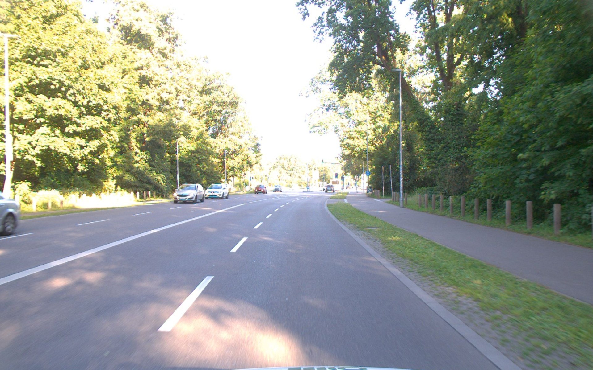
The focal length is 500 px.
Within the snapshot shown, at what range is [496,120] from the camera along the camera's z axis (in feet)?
61.9

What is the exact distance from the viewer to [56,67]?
88.6 feet

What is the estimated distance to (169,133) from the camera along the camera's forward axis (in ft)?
164

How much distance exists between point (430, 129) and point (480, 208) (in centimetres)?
1495

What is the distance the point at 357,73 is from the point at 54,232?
24525 millimetres

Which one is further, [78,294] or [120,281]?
[120,281]

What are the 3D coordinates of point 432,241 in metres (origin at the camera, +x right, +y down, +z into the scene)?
(3.40, 1.48, 12.97)

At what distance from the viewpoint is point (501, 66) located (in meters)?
18.7

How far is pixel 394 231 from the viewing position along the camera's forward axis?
626 inches

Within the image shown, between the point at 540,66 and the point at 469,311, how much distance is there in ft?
36.1

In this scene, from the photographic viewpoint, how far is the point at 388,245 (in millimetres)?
12555

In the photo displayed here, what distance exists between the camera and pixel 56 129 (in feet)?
92.8

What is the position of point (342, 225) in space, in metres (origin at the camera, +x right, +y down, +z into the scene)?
(1.56, 1.58, 18.94)

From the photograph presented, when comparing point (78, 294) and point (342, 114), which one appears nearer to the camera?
point (78, 294)

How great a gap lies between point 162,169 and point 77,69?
2831 cm

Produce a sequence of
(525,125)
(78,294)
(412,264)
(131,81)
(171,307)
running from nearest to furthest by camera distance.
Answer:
(171,307) < (78,294) < (412,264) < (525,125) < (131,81)

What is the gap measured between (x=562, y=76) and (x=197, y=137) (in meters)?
59.5

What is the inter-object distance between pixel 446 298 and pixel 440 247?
5.22 meters

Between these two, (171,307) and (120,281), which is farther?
(120,281)

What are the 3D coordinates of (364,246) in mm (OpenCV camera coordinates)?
(1563, 1540, 12412)

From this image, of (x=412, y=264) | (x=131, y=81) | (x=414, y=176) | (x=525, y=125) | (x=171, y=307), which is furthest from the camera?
(x=414, y=176)

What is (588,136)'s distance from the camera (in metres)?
15.0

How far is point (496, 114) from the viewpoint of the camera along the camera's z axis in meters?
19.1
